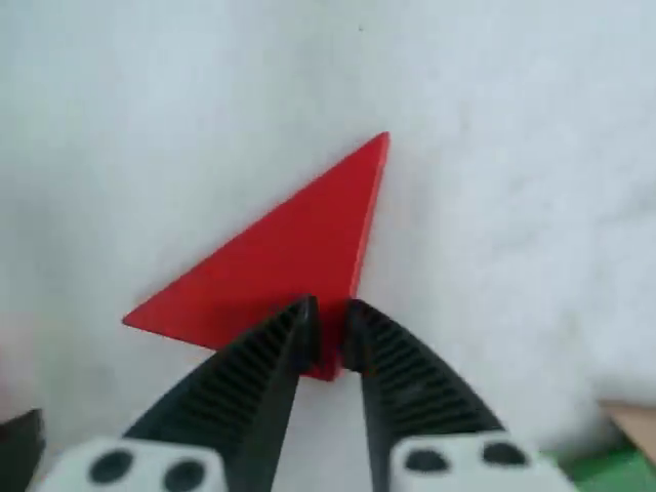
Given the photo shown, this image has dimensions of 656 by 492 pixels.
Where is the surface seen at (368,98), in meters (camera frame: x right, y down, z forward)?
(0.009, -0.045, 0.141)

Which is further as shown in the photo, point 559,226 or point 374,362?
point 559,226

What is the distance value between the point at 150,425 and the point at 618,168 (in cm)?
13.2

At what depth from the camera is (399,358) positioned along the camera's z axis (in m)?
0.10

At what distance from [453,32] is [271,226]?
0.08m

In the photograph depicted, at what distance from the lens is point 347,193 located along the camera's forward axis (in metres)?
0.14

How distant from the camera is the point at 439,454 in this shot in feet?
0.25

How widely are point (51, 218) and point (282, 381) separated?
10.5 centimetres

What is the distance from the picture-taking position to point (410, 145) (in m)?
0.14

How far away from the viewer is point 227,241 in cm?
14.8

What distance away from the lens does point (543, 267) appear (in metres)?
0.13

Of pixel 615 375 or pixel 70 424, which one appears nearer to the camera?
pixel 615 375

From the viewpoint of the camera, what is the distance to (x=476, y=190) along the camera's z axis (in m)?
0.14

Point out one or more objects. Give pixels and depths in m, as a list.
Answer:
- red triangle (278, 257): 0.141 m

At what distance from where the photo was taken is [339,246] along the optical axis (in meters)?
0.14

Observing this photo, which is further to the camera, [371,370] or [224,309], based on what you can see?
[224,309]

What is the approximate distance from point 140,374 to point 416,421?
4.09 inches

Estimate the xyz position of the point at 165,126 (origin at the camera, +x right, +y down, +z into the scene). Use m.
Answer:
(-0.056, -0.039, 0.152)
